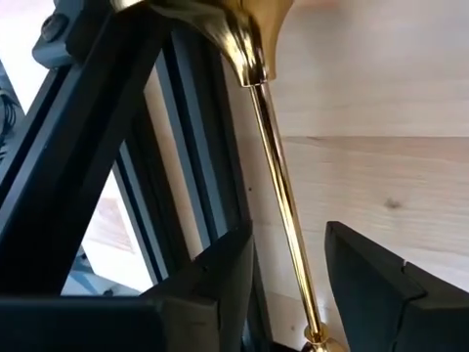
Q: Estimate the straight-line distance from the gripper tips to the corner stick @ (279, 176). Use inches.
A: The Euclidean distance from the gripper fingertips to the corner stick @ (279, 176) is 0.8 in.
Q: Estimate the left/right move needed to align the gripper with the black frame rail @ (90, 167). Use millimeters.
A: Taken left-right from the claw, the black frame rail @ (90, 167) is located 58 mm left.
